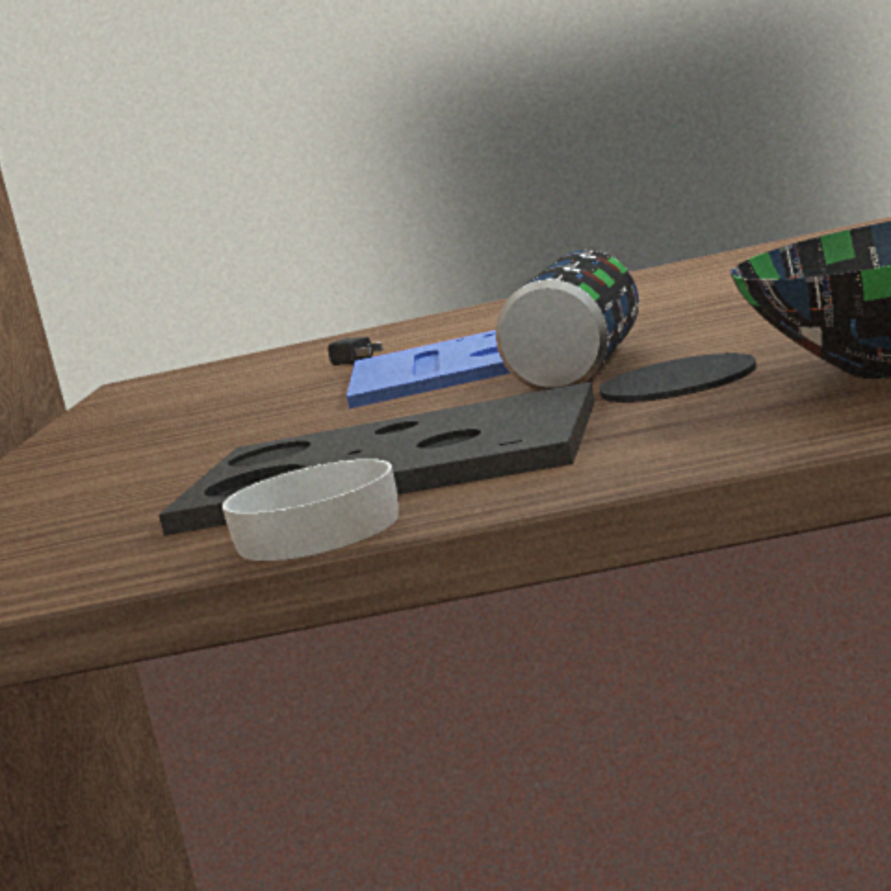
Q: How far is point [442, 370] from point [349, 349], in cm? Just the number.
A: 18
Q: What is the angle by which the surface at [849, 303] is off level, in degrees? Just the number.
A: 61
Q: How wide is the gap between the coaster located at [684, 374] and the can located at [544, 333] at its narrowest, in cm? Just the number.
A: 1
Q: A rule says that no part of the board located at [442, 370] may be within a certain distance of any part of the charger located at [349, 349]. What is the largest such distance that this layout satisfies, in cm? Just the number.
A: 3
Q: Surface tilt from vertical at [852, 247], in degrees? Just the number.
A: 23
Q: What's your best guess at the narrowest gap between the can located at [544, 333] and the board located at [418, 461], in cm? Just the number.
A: 4
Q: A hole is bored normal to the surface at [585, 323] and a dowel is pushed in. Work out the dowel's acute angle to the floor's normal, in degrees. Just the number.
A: 89
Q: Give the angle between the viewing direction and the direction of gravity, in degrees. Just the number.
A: 78
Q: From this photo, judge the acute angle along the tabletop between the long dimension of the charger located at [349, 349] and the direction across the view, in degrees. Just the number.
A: 43
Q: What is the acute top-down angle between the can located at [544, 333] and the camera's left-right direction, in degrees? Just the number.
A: 74
